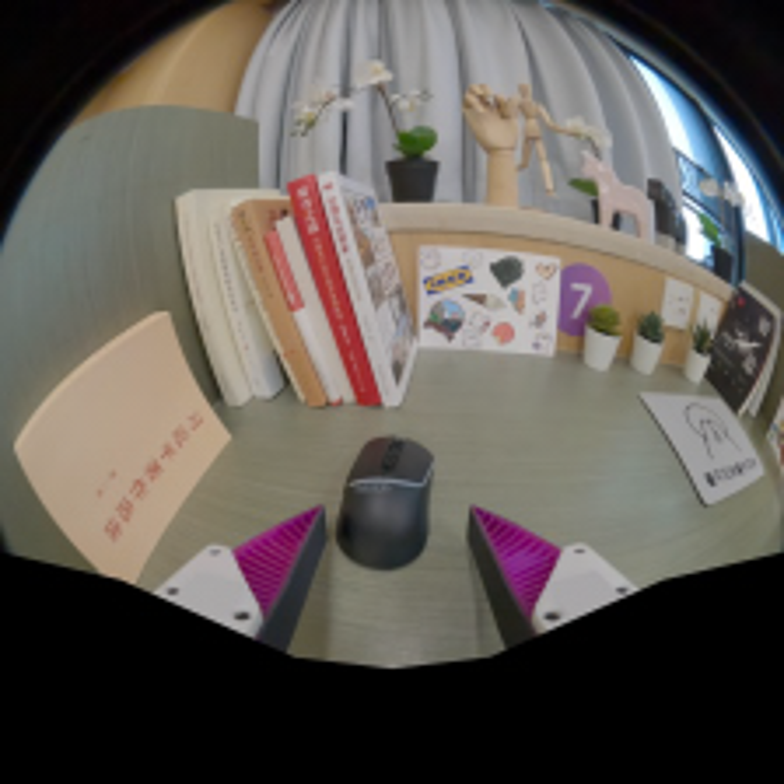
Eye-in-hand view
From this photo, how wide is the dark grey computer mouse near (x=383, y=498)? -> 6.0 cm
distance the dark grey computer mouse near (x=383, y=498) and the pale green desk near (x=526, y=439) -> 16.1 cm
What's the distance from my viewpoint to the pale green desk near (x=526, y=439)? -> 27.0 cm
